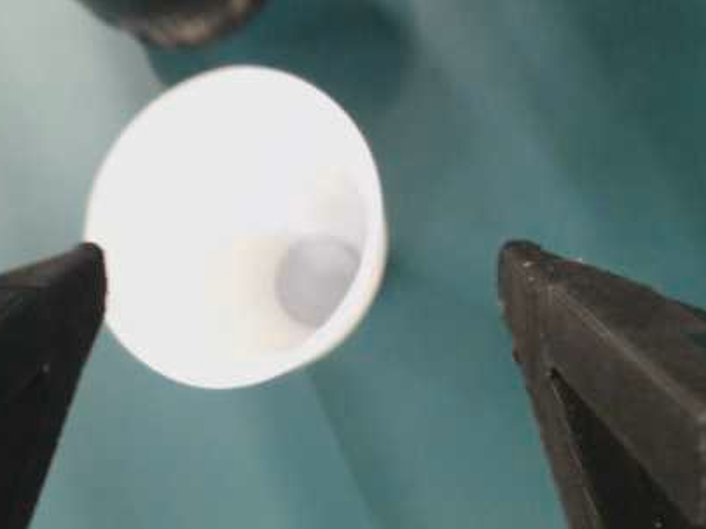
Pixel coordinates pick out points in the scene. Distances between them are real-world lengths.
Say how far point (633,158) is from point (362,524). 13.2 cm
Estimate the distance from the camera to point (200,426). 33.9 cm
Which is farther from the spot the photo was taken from, point (678,323) or point (98,18)? Point (98,18)
Give an estimate of the distance between point (128,14) and point (98,18). 1.9 cm
distance camera point (362,524) 31.6 cm
